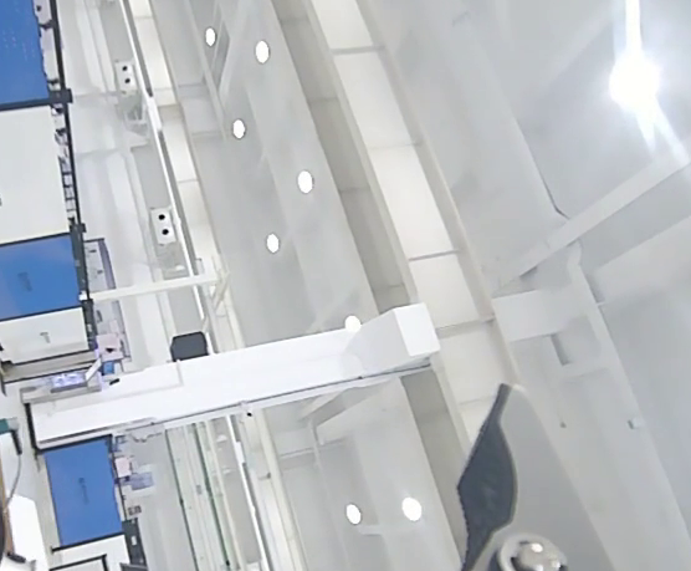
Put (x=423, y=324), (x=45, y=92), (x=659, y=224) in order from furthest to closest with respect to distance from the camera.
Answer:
(x=423, y=324) → (x=659, y=224) → (x=45, y=92)

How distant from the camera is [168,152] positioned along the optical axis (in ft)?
26.59

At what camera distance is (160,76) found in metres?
8.17

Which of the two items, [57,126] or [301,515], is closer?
[57,126]

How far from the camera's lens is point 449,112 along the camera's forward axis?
582.2 cm

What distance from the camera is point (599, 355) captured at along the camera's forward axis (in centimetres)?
499.0

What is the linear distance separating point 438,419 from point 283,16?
15.384 feet

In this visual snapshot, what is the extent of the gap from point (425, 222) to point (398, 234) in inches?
11.27

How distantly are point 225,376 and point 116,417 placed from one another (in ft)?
3.97

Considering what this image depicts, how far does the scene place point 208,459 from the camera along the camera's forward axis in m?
7.21

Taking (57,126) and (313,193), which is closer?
(57,126)

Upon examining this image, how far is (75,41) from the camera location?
24.076ft

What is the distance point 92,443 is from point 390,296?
11.653 ft

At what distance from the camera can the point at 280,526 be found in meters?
7.05

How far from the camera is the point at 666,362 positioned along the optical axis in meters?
4.62

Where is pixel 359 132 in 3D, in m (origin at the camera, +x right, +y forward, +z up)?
(0.112, 5.999, 1.431)

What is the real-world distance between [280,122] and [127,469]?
4541 mm

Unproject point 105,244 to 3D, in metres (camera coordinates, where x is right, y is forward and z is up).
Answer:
(-2.880, 6.956, 0.543)

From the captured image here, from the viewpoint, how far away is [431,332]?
18.205ft

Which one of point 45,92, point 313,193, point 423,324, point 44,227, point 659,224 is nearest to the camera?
point 45,92

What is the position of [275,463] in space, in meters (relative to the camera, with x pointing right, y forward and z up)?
(-0.835, 7.388, -2.243)

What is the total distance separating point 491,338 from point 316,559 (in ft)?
11.41

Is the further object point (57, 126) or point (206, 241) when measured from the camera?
point (206, 241)
